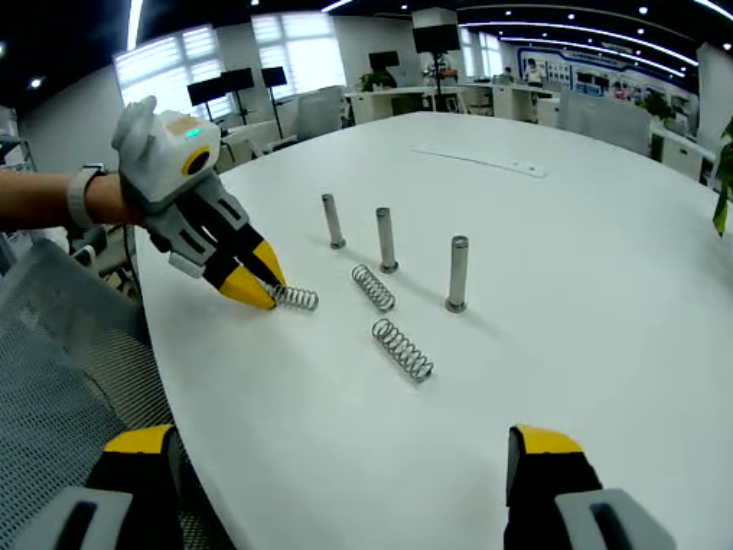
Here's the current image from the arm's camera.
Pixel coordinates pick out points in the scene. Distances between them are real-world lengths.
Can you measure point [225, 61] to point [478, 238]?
493.2 centimeters
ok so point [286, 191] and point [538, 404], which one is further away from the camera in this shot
point [286, 191]
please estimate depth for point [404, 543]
10.2 centimeters
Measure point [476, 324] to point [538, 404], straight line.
7.8 centimeters
